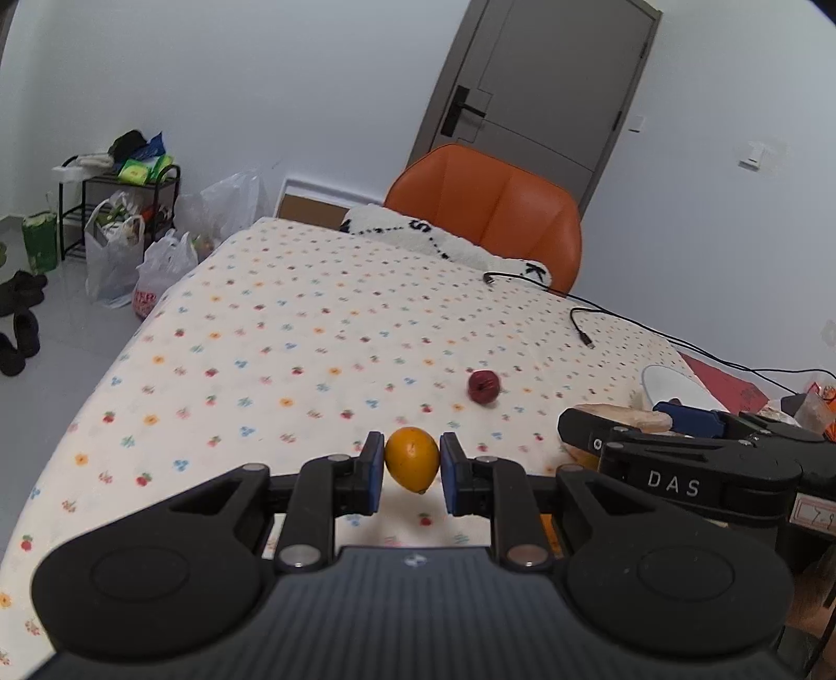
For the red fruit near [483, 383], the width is 24 mm.
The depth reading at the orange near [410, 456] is 142 mm.
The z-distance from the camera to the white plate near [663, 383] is 370 mm.
